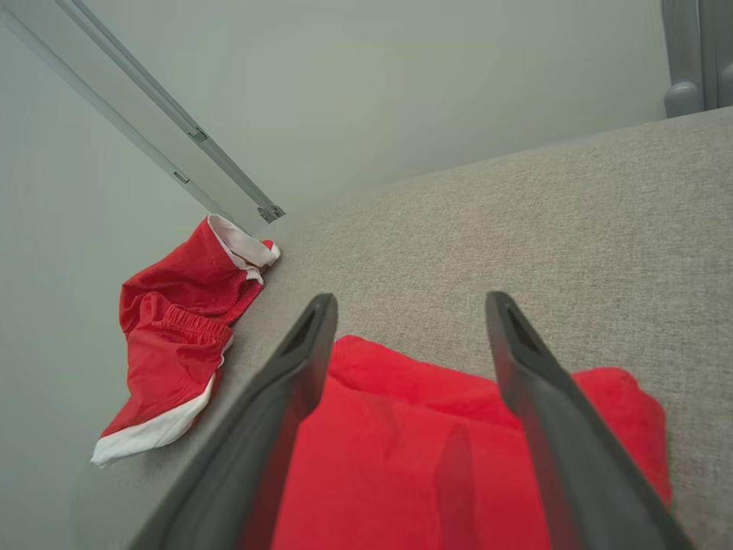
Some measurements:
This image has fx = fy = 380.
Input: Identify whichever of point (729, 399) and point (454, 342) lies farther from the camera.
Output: point (454, 342)
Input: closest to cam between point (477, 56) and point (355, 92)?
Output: point (477, 56)
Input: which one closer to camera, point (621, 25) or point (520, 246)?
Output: point (520, 246)
